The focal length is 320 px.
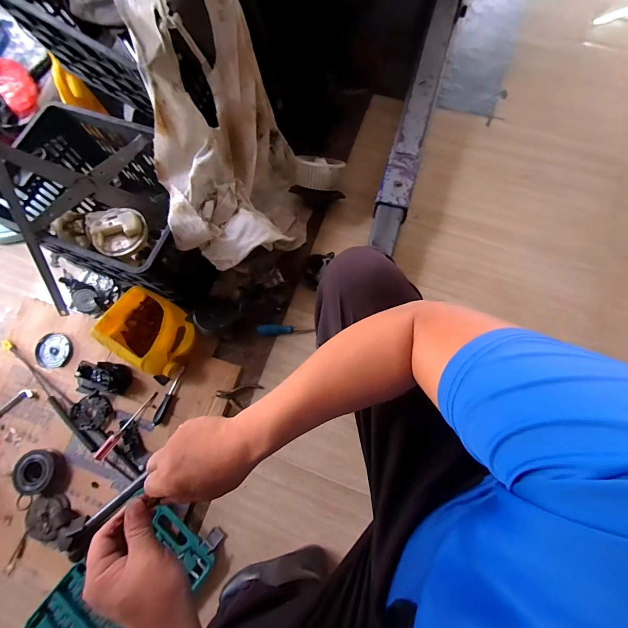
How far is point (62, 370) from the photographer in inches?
35.64

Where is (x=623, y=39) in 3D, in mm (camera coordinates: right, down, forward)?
(1070, -950, 1112)

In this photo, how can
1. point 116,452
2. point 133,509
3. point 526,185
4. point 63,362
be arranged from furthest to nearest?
point 526,185
point 63,362
point 116,452
point 133,509

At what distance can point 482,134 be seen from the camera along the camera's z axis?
1.04 meters

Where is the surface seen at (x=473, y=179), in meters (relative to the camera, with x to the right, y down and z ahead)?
(0.503, -0.423, 1.010)

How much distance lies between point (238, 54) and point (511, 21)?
3.591 ft

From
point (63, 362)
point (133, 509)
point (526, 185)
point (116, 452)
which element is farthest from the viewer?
point (526, 185)

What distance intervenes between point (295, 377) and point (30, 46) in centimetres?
168.3

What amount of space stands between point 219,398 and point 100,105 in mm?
1065

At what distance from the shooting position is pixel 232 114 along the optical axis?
78.8 centimetres

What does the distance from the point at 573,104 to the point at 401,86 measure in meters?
0.58

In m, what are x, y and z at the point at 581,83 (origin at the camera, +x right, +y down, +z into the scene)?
(0.885, -0.762, 1.063)

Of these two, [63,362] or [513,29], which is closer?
[63,362]

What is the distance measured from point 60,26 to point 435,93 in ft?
3.06

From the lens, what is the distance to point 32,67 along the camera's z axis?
44.55 inches

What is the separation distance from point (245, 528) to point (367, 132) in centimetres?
120.1

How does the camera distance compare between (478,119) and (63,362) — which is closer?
(63,362)

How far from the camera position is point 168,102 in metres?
0.71

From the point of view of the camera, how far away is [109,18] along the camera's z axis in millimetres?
706

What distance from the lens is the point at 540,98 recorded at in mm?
1105

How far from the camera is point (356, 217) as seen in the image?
990 mm

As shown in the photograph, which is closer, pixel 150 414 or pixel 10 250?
pixel 150 414

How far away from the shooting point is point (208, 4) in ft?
2.16
